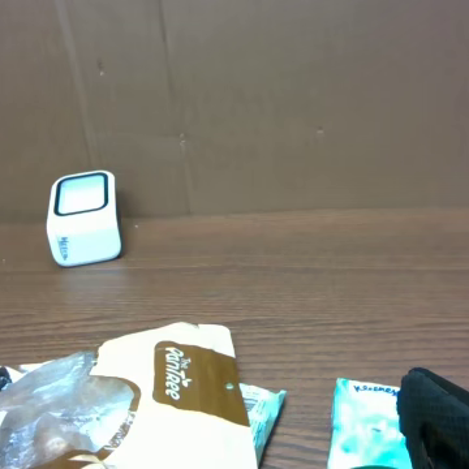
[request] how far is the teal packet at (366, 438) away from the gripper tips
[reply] 0.205 metres
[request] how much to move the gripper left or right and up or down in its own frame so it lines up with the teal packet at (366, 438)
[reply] right 0.100 metres and down 0.144 metres
